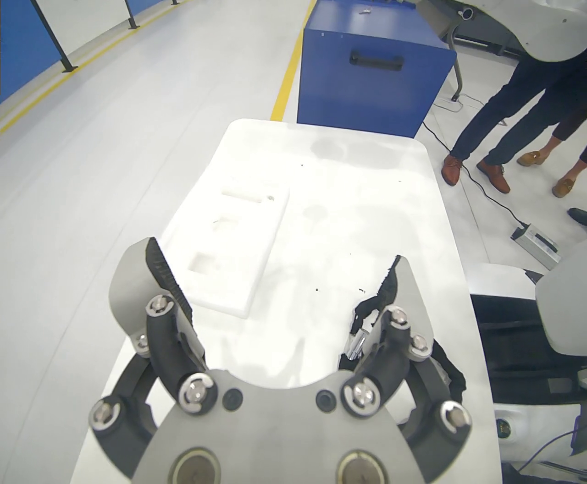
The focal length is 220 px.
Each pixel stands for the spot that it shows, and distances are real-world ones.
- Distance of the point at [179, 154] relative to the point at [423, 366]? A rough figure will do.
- 174 centimetres
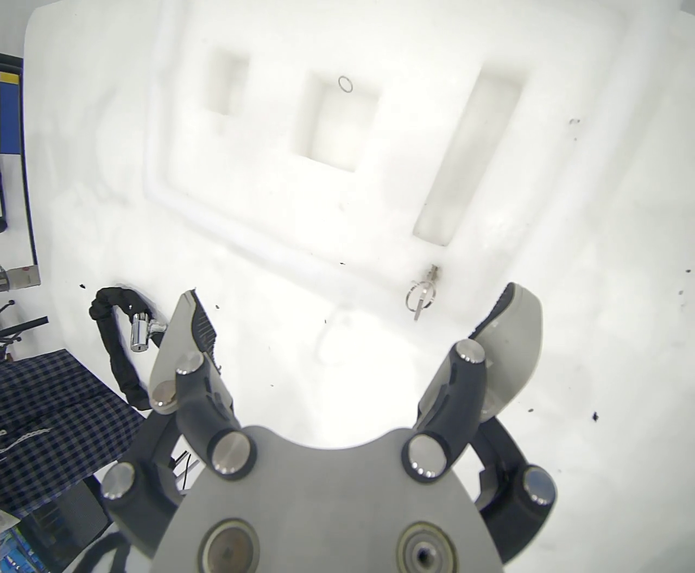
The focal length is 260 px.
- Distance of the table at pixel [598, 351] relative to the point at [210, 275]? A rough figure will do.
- 35 centimetres
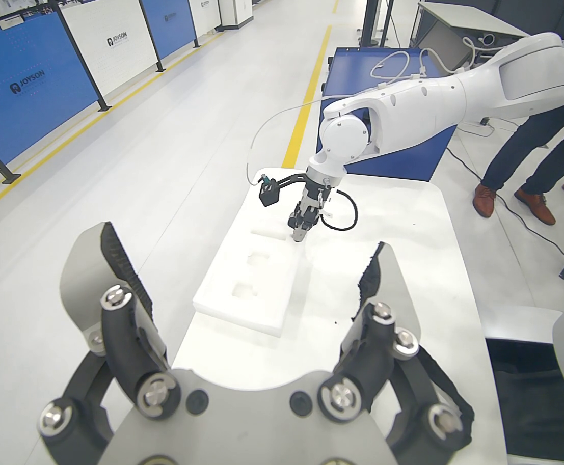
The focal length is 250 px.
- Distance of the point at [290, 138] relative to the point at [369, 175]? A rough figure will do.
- 141 centimetres
